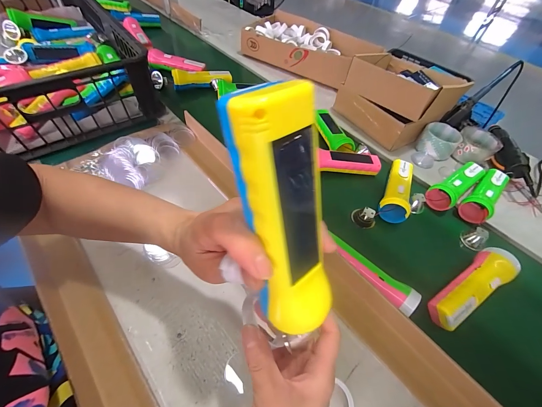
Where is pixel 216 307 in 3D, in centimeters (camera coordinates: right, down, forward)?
(-7.7, 14.7, 35.0)

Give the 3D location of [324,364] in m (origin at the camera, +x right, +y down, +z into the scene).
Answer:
(0.044, 0.130, 0.200)

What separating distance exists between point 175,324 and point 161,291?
0.052 meters

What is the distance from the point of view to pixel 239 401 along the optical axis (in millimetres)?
290

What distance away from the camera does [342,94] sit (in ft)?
2.089

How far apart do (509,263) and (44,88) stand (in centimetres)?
81.5

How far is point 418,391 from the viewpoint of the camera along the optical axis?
0.301m

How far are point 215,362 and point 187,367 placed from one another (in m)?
0.034

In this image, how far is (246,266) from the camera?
0.134 m

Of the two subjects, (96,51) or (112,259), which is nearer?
(112,259)

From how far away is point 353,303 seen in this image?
35.0 cm

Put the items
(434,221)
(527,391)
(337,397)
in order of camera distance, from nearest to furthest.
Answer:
(337,397)
(527,391)
(434,221)

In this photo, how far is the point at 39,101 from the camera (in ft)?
1.562

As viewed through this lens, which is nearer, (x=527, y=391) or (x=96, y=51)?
(x=527, y=391)

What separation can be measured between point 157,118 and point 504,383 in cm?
79.8

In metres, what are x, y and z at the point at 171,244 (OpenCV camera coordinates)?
(-0.091, 0.037, 0.227)

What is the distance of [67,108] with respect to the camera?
1.506 ft

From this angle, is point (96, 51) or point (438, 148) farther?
point (96, 51)

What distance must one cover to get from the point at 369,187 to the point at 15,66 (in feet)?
2.782

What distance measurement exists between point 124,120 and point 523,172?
0.852m

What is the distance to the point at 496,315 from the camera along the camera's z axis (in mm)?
412

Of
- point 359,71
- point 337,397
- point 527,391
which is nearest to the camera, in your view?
point 337,397

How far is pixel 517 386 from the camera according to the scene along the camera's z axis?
1.183ft
